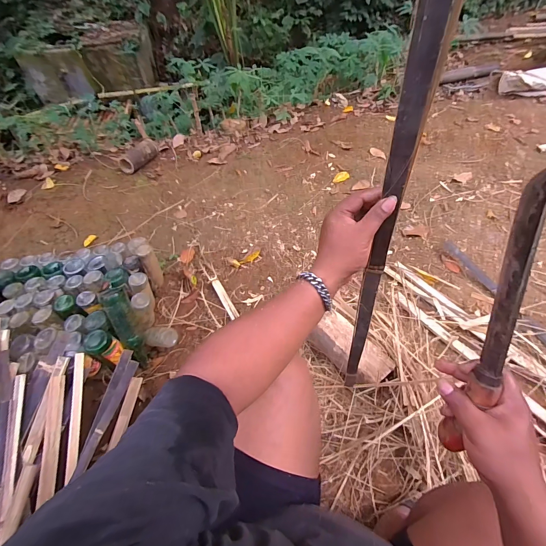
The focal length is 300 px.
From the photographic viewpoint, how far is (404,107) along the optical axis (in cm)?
29.6

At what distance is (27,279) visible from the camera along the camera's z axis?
1.012 metres

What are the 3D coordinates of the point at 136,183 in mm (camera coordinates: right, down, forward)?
(-765, -504, 1705)

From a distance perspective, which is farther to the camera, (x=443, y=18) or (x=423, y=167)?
(x=423, y=167)

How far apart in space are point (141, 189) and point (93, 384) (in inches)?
42.78

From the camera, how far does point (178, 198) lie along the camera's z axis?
160.7 cm

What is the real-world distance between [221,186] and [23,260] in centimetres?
94.0

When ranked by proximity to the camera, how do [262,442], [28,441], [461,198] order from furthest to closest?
[461,198], [28,441], [262,442]

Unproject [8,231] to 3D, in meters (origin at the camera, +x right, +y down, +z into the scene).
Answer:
(-1.349, -0.212, 1.551)

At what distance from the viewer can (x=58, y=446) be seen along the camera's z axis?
2.411ft

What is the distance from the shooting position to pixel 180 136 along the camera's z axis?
2.015 m

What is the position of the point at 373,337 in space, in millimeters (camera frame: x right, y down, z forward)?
(317, 203, 957)

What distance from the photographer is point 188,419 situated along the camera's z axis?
0.905 ft

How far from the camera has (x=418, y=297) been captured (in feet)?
3.606

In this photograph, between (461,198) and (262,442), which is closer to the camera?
(262,442)

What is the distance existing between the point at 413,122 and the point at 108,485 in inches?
15.86

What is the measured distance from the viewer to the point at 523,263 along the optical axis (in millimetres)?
298

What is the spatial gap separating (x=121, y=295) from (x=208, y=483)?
770 mm

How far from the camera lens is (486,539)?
0.411 meters

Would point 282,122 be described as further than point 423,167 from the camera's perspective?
Yes

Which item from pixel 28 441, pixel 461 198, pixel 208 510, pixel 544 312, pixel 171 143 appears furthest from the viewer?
pixel 171 143

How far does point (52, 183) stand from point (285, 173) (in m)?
1.339

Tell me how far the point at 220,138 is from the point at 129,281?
136.8 centimetres
